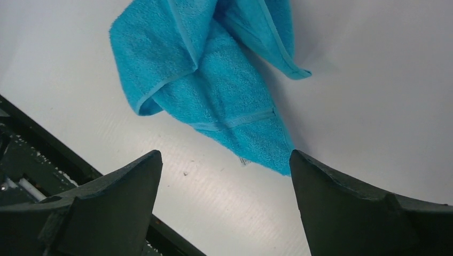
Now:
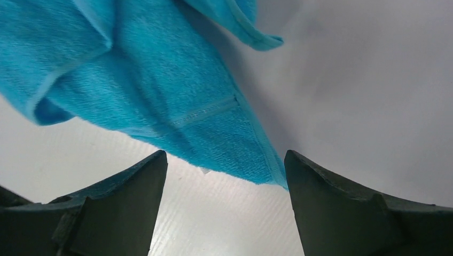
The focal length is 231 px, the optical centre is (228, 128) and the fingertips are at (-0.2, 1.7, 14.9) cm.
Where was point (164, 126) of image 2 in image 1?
[221, 124]
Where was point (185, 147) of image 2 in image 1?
[233, 141]
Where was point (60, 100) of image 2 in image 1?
[158, 98]
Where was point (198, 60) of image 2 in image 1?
[251, 82]
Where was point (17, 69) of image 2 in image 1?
[142, 77]
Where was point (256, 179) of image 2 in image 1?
[283, 170]
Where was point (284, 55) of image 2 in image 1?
[310, 84]
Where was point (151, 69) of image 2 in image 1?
[218, 85]
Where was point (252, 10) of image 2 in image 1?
[292, 53]
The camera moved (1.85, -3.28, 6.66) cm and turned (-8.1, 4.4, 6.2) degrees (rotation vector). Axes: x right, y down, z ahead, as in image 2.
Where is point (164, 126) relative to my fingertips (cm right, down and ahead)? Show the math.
Same point in image 1: (221, 124)
Lens distortion: small
Corrected for the turn = (221, 124) rotated by (8.1, -4.4, -6.2) degrees = (201, 93)
Parallax in x = 201 - 164 = 37 px
Pixels from centre = 201 - 228 = -27 px
Depth = (focal length * move right - pixels from centre * move ahead) / parallax = (231 * 1.85 - (-27) * 6.66) / 37 = (427.35 - (-179.82)) / 37 = 607.17 / 37 = 16.4 cm
Right of the camera = (x - centre x) * depth / focal length = (164 - 228) * 16.4 / 231 = -4.5 cm
Down from the camera = (y - centre y) * depth / focal length = (126 - 128) * 16.4 / 231 = -0.1 cm
From the fingertips = (right, down, depth) - fingertips = (-4.5, -0.1, 16.4) - (-0.2, 1.7, 14.9) = (-4.3, -1.8, 1.5) cm
Would closing now pinch that exact spot? no
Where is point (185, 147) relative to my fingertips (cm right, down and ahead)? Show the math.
Same point in image 1: (233, 141)
Lens distortion: small
Corrected for the turn = (233, 141) rotated by (8.1, -4.4, -6.2) degrees = (215, 109)
Parallax in y = 109 - 147 = -38 px
Pixels from centre = 109 - 128 = -19 px
Depth = (focal length * move down - pixels from centre * move ahead) / parallax = (231 * (-3.28) - (-19) * 6.66) / (-38) = (-757.68 - (-126.54)) / (-38) = -631.14 / (-38) = 16.6 cm
Right of the camera = (x - centre x) * depth / focal length = (185 - 228) * 16.6 / 231 = -3.1 cm
Down from the camera = (y - centre y) * depth / focal length = (147 - 128) * 16.6 / 231 = 1.4 cm
From the fingertips = (right, down, depth) - fingertips = (-3.1, 1.4, 16.6) - (-0.2, 1.7, 14.9) = (-2.9, -0.3, 1.7) cm
Would closing now pinch that exact spot? maybe
